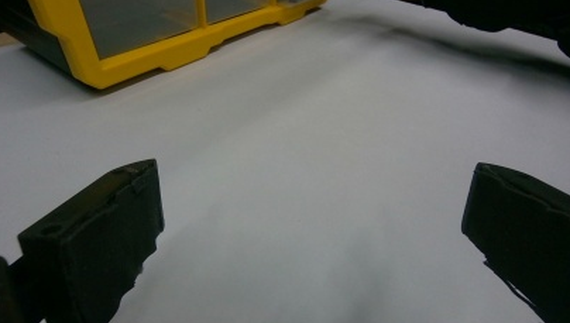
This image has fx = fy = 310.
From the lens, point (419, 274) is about 16.2 centimetres away.
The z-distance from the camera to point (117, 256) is 6.9 centimetres.
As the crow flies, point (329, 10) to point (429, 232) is 41.4 centimetres.
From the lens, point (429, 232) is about 18.3 centimetres away.
